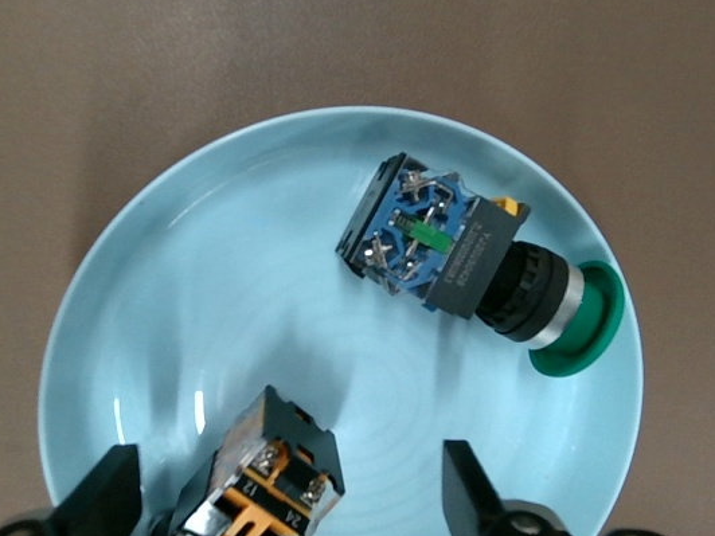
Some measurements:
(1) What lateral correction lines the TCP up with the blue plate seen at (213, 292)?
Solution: 25 millimeters to the left.
